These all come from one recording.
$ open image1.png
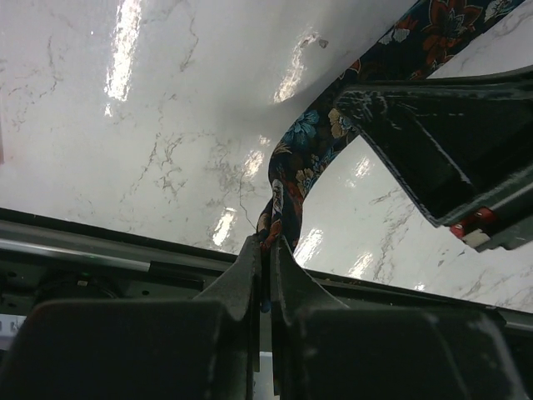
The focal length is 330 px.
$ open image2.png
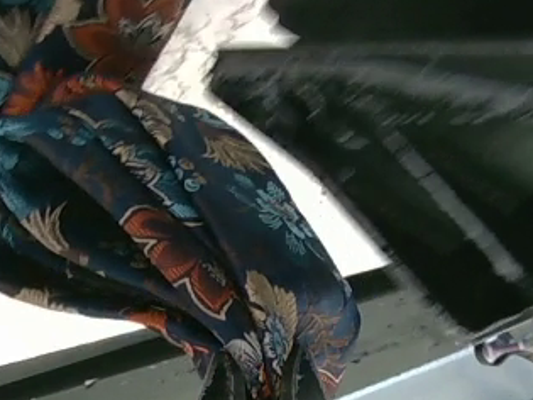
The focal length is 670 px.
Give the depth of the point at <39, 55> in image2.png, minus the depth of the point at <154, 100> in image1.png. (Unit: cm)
-3.6 centimetres
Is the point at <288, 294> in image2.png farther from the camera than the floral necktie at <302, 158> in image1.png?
No
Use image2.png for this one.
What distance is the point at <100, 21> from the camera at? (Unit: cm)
15.9 centimetres
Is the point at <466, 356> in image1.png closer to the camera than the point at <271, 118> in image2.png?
Yes
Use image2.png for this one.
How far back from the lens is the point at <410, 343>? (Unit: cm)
44.7 centimetres
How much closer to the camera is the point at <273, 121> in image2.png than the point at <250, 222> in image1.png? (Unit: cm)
13.0 centimetres
